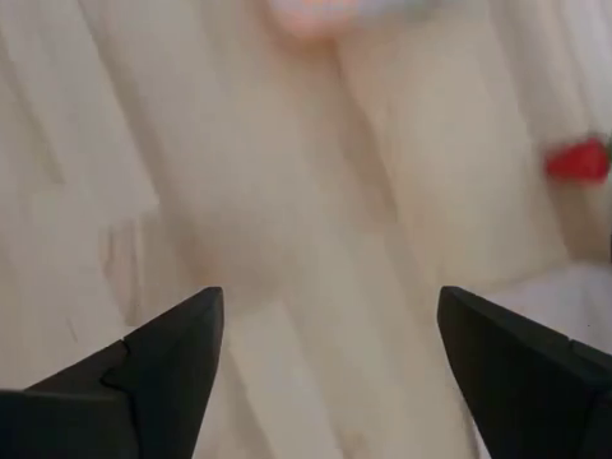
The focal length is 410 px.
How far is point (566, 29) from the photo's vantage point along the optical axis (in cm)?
29.6

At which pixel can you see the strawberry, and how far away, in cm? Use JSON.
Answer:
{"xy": [580, 160], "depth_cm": 27.5}

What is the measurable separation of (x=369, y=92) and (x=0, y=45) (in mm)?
221

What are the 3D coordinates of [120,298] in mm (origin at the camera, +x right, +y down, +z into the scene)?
(-112, 42, 246)

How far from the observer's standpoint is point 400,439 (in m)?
0.278

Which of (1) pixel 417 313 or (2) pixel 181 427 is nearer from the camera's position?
(2) pixel 181 427

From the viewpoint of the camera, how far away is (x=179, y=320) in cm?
8.0

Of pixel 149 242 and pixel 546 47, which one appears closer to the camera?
pixel 149 242

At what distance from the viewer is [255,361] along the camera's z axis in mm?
261

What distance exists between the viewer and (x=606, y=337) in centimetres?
29.1

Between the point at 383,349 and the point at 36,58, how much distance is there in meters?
0.278

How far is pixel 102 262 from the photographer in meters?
0.244

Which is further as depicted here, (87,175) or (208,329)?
(87,175)

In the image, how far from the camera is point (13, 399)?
1.36 inches

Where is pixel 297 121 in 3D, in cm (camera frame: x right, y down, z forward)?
(-0.5, -6.9, 26.4)

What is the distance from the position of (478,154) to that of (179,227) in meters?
0.206

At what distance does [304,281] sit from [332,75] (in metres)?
0.134

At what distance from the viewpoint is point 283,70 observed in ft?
0.858
